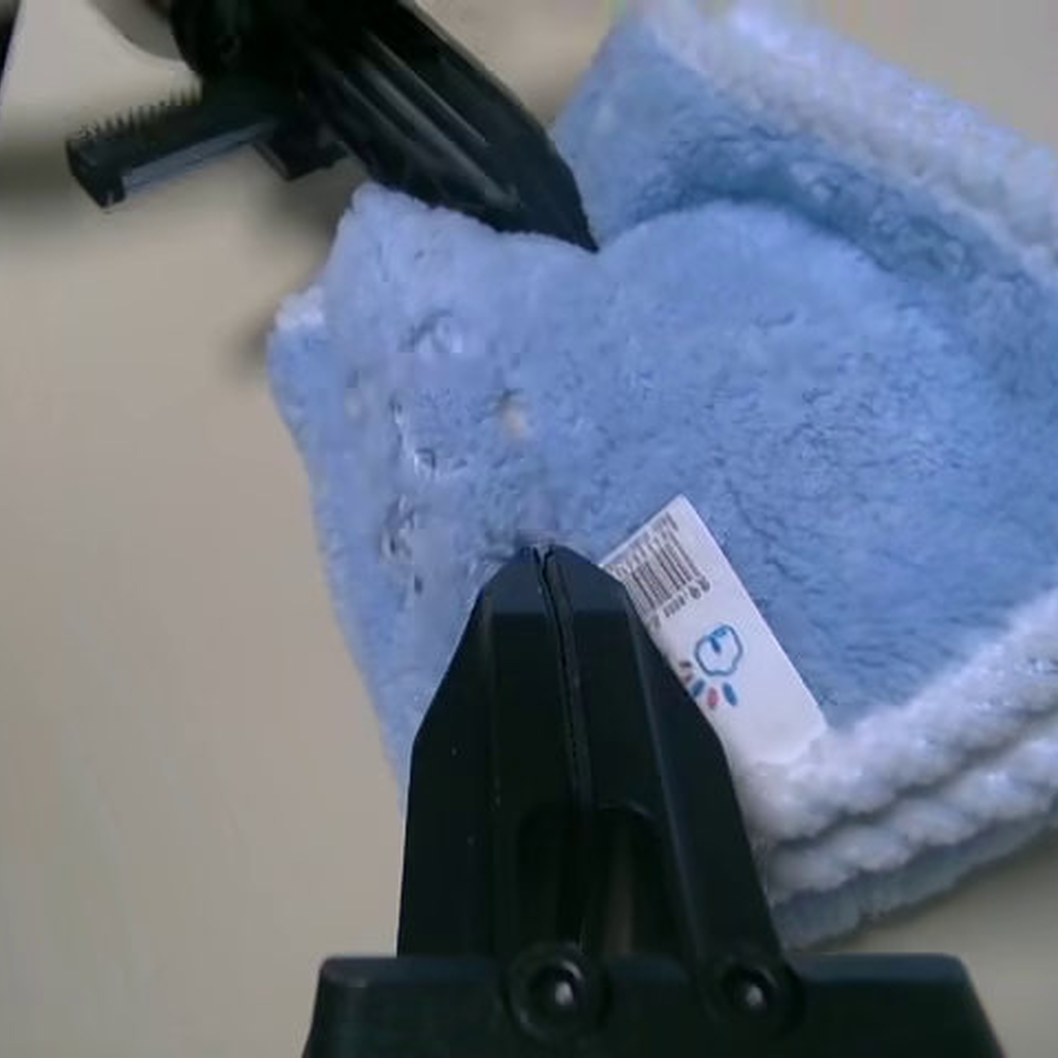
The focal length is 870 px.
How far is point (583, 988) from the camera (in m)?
0.062
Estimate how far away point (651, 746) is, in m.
0.087
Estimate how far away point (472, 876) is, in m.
0.076
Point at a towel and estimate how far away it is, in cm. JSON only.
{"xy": [662, 353], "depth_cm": 15.4}
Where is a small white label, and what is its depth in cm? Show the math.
Position in the image: (719, 627)
Endpoints: (641, 526), (796, 759)
Size in pixels = sqrt((796 - 641)**2 + (759 - 526)**2) = 280 px
Physical size ~ 4.1 cm
Distance = focal length * physical size / size in pixels = 870 * 4.1 / 280 = 12.7 cm
